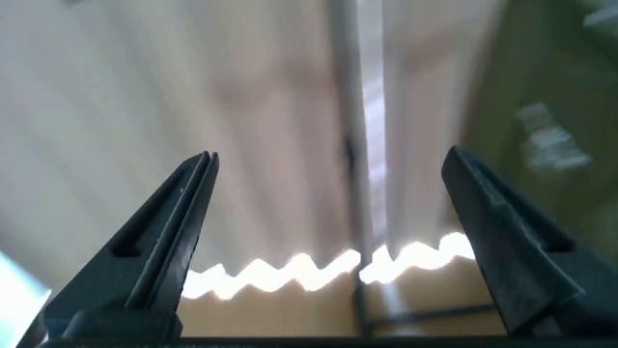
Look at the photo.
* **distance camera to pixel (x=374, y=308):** 1.115m
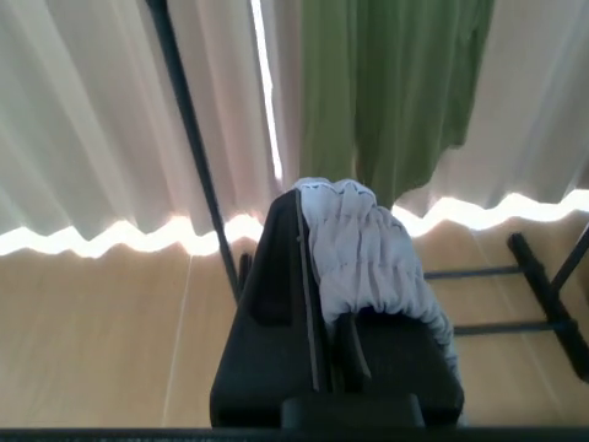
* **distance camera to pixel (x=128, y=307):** 1.059m
